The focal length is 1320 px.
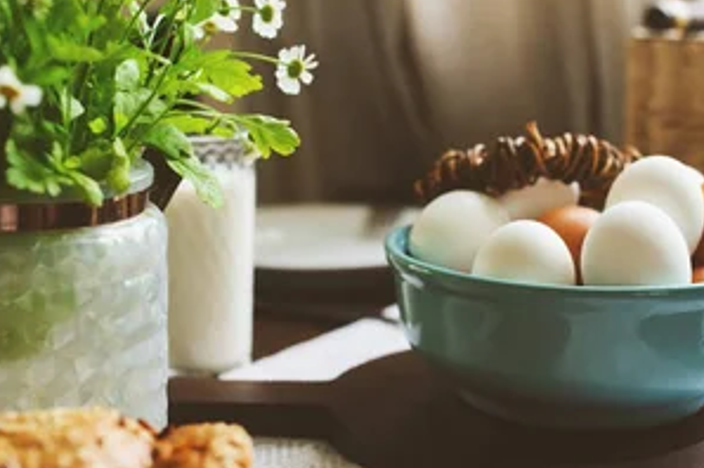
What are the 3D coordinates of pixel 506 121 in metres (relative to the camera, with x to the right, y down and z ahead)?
(0.18, -0.13, 1.56)

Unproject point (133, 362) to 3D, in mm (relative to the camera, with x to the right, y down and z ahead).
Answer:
(-107, 63, 659)

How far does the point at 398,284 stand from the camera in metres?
0.76

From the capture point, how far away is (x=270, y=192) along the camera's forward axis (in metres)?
1.78

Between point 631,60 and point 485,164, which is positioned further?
point 631,60

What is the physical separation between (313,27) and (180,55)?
100 centimetres

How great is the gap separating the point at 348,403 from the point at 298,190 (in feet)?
3.16

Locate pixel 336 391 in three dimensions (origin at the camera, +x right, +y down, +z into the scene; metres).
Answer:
(-0.01, 0.10, 0.82)

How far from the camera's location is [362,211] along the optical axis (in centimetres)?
134

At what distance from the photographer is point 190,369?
92cm

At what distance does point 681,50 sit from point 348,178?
0.56m

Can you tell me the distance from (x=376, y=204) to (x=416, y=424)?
681 millimetres

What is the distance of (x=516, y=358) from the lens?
690mm

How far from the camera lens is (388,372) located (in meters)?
0.85

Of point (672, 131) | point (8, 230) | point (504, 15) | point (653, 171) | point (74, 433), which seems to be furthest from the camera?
point (504, 15)

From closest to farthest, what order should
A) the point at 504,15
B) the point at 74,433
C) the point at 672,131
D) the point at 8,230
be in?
the point at 74,433
the point at 8,230
the point at 672,131
the point at 504,15

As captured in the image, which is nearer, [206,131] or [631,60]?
[206,131]

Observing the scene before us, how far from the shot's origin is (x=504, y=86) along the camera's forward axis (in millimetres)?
1548

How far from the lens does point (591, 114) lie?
151 centimetres

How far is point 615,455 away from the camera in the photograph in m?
0.70

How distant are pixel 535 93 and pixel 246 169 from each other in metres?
0.69

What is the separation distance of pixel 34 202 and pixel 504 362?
10.0 inches

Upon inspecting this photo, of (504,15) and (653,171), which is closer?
(653,171)
